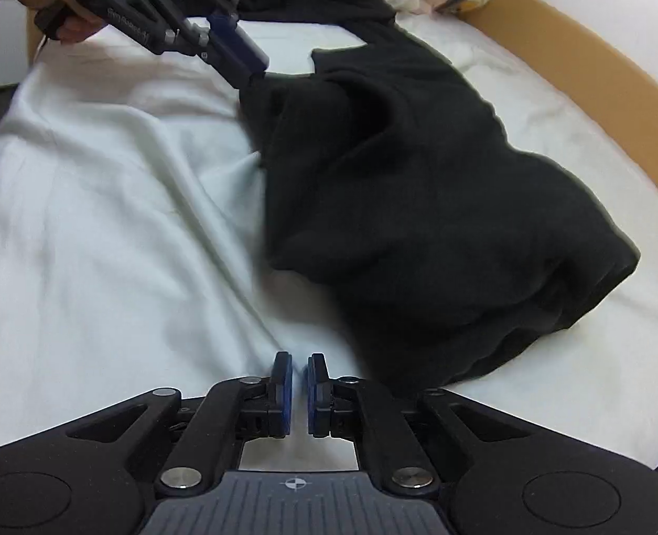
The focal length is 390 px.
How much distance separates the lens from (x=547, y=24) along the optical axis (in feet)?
2.92

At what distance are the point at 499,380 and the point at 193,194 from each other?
0.19 m

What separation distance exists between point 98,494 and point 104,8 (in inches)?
10.32

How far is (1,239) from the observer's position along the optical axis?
0.498 feet

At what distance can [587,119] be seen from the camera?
0.78m

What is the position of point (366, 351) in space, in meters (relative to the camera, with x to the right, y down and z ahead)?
(0.015, 0.033, 0.153)

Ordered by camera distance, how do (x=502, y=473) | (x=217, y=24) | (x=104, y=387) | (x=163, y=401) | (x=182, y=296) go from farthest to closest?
(x=217, y=24), (x=182, y=296), (x=104, y=387), (x=163, y=401), (x=502, y=473)

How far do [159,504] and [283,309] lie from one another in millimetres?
117

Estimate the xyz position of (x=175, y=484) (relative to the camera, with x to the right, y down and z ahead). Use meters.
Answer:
(-0.024, 0.034, 0.051)

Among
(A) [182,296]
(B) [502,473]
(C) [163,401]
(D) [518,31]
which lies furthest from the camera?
(D) [518,31]

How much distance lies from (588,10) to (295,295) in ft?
4.05

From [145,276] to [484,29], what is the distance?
1.41 metres

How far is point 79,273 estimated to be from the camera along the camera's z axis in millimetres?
156

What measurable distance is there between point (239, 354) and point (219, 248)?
5.4 cm

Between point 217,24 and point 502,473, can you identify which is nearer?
point 502,473

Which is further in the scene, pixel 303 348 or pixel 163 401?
pixel 303 348

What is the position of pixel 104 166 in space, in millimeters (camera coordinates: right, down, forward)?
(-132, -60, 198)

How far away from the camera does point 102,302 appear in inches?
5.97

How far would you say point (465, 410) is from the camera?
78mm

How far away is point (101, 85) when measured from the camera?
0.25m

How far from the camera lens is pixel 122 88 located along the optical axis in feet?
0.84

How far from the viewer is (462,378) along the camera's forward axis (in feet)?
0.55

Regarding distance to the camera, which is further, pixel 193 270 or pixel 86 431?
pixel 193 270
